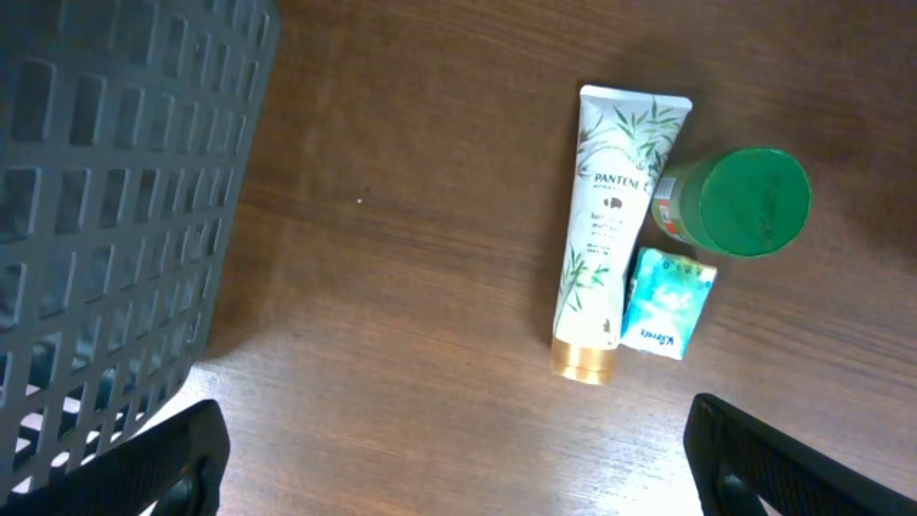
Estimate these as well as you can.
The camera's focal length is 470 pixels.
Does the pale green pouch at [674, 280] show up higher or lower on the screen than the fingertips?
higher
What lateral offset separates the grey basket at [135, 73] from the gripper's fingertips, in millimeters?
left: 137 millimeters
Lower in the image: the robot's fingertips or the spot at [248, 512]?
the spot at [248, 512]
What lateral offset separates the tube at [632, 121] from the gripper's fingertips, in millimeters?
right: 121 millimeters
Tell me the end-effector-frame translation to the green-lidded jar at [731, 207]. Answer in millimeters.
right: 161 millimeters / down: 21 millimeters / forward: 190 millimeters
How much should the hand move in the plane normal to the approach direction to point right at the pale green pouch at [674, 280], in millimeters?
right: 155 millimeters / down: 89 millimeters
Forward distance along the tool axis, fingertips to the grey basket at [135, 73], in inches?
5.5 inches
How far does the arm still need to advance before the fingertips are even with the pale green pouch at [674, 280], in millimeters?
224 millimeters
